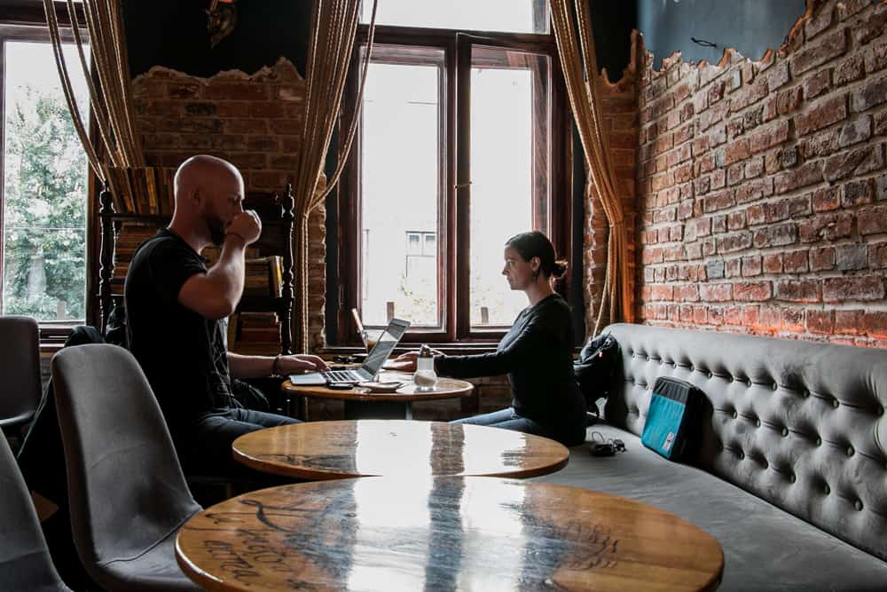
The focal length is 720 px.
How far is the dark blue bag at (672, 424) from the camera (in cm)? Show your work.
Edges: (685, 381), (665, 458)
Actual size ≈ 29.8 cm
Size in pixels = √((685 - 665)² + (458 - 381)²) = 80 px
Distance from the camera = focal length · actual size / size in pixels = 720 · 29.8 / 80 = 268.2 cm
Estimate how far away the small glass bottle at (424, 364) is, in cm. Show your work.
Edges: (425, 345), (425, 389)
Actual size ≈ 16.9 cm
Size in pixels = 389 - 345 = 44 px
Distance from the camera = focal length · actual size / size in pixels = 720 · 16.9 / 44 = 276.5 cm
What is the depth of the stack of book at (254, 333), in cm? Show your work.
Edges: (227, 333), (280, 333)
Actual size ≈ 27.1 cm
Size in pixels = 280 - 227 = 53 px
Distance from the camera = focal length · actual size / size in pixels = 720 · 27.1 / 53 = 368.2 cm
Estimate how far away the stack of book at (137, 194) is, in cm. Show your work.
Edges: (110, 190), (173, 190)
Actual size ≈ 30.8 cm
Size in pixels = 173 - 110 = 63 px
Distance from the camera = focal length · actual size / size in pixels = 720 · 30.8 / 63 = 352.0 cm
